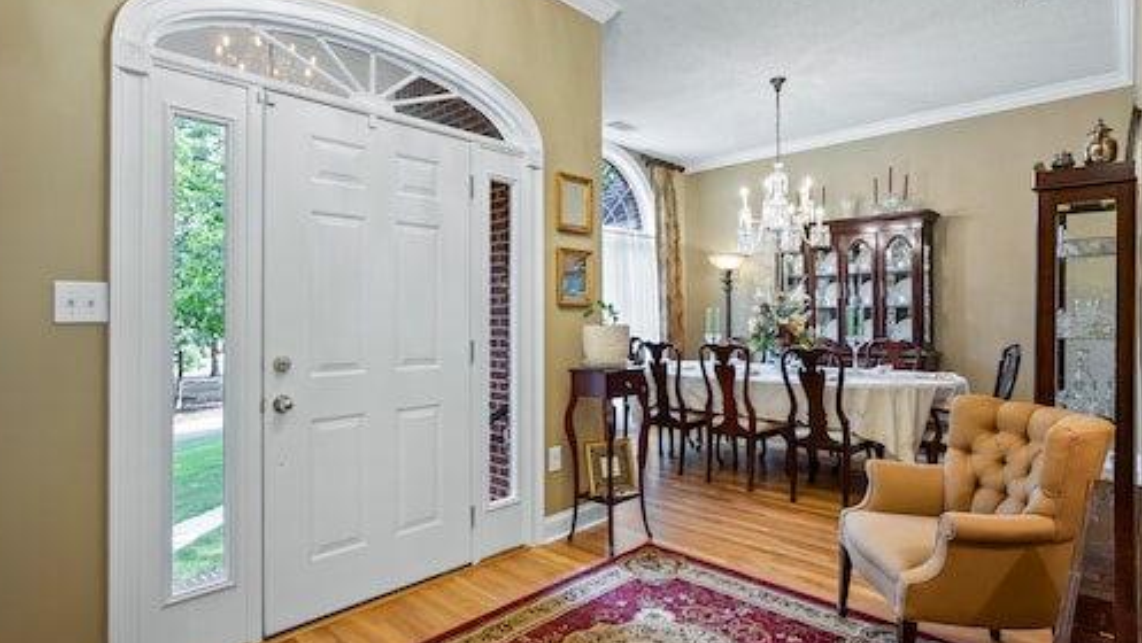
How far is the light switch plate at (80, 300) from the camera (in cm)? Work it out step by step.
Endpoints: (53, 302), (108, 302)
Real span ≈ 16.8 cm
Span in pixels = 108 − 53 = 55 px
Focal length ≈ 620 px
Distance = focal length × real span ÷ span in pixels = 620 × 16.8 ÷ 55 = 189.4 cm
